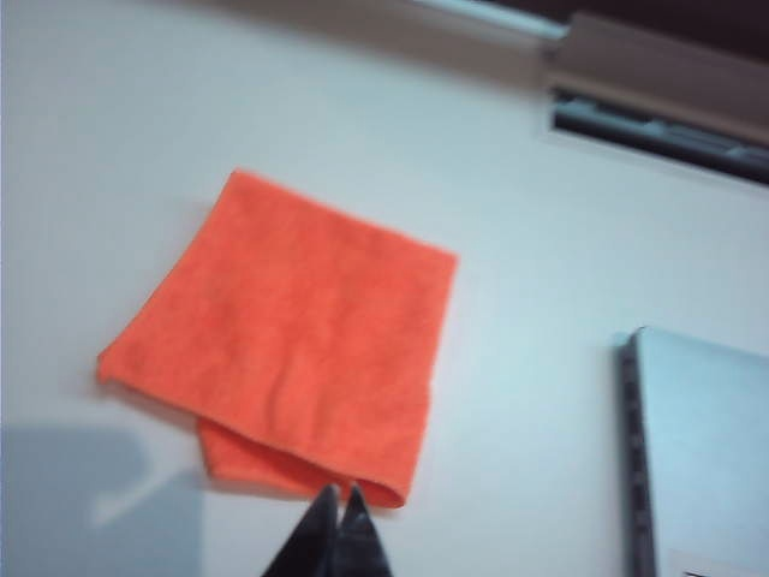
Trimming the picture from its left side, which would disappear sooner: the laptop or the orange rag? the orange rag
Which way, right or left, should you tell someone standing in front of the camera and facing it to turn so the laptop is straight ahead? left
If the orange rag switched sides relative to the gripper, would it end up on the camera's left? no
